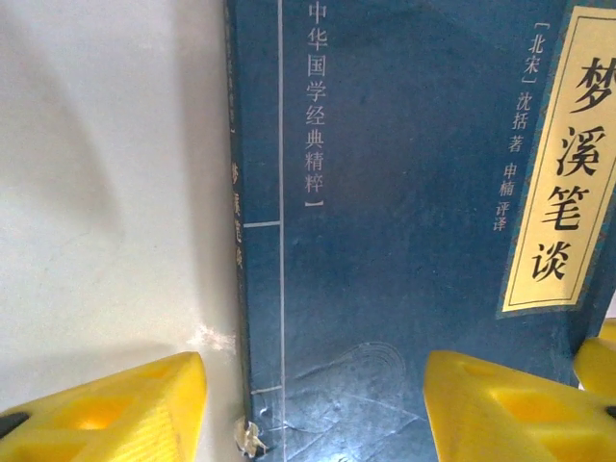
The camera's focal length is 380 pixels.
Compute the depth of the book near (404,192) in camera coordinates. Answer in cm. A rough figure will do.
10
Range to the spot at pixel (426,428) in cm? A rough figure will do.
13
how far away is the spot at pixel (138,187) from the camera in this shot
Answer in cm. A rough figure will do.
9
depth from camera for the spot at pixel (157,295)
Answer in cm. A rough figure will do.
9
